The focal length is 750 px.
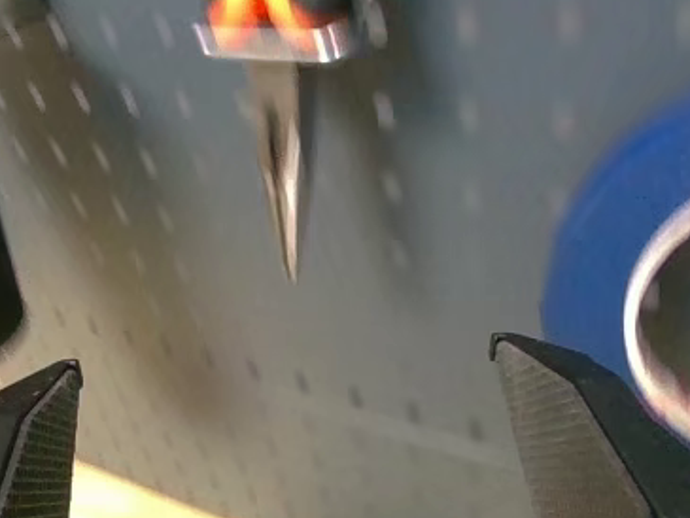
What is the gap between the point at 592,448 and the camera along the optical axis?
9.8 cm

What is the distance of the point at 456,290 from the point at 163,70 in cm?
12.3

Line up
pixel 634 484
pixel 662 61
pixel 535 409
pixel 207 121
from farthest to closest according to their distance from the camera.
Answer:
pixel 207 121 > pixel 662 61 > pixel 535 409 > pixel 634 484

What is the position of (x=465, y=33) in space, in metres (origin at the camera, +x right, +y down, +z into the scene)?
(0.031, -0.059, 0.207)

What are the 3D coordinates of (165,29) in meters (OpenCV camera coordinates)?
(-0.059, -0.074, 0.244)

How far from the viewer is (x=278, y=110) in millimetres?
224

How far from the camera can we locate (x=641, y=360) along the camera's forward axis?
0.723 feet

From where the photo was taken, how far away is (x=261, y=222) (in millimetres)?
270

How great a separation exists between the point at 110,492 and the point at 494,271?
314 millimetres

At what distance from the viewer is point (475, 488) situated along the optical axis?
11.88 inches

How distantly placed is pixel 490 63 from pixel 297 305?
118 mm

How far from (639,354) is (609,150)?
5.9cm

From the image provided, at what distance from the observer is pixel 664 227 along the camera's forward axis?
20.4 centimetres

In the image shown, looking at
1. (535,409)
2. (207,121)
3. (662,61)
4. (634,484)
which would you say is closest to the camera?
(634,484)

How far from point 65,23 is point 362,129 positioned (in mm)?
115

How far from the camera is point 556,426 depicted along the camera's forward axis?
0.110 meters

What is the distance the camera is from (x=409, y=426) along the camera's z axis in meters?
0.298

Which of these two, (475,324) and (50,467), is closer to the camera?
(50,467)

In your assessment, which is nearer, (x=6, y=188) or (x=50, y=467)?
(x=50, y=467)

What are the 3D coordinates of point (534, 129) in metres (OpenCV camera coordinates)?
(0.050, -0.034, 0.213)

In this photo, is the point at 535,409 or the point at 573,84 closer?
the point at 535,409

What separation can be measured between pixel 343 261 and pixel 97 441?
248 mm

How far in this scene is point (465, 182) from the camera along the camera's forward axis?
0.229 metres
